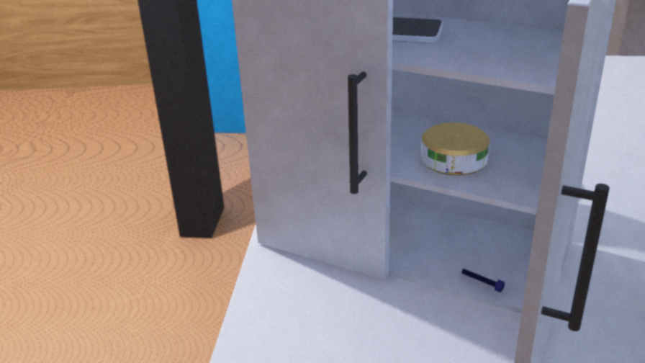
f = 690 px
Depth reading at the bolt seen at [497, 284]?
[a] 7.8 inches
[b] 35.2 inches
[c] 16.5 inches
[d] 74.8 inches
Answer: b
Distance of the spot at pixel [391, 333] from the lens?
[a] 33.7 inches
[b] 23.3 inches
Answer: a
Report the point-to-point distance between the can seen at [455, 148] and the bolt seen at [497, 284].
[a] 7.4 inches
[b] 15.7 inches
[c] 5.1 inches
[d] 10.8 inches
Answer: a
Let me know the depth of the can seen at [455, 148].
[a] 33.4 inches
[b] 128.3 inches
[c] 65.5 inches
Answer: a
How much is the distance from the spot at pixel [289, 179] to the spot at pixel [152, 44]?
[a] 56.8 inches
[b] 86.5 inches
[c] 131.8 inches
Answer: a
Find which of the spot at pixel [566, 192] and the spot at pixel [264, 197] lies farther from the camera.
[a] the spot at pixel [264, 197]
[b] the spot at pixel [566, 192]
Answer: a
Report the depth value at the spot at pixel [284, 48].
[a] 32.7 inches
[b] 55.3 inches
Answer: a
